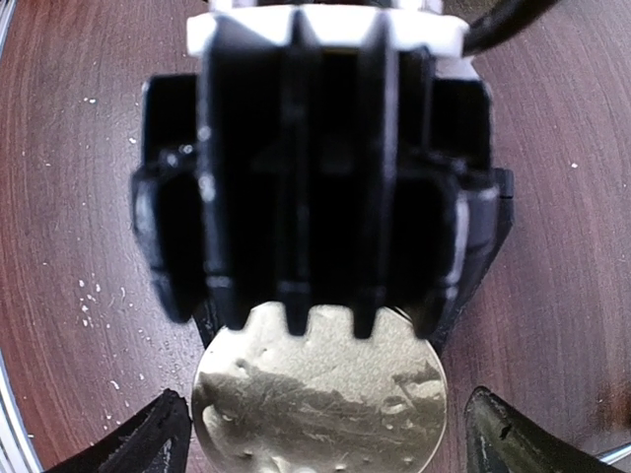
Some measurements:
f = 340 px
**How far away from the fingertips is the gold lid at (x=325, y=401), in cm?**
roughly 0.6 cm

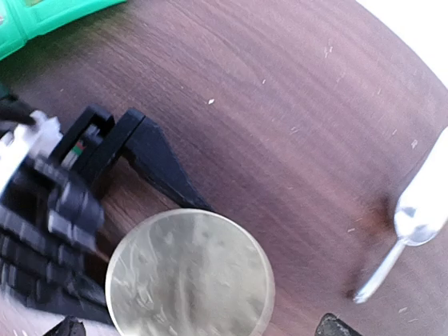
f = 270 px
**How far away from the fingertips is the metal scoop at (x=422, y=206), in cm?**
roughly 21.5 cm

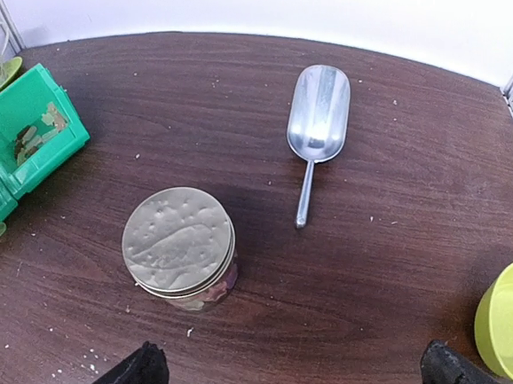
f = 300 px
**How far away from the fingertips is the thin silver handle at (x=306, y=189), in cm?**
roughly 19.5 cm

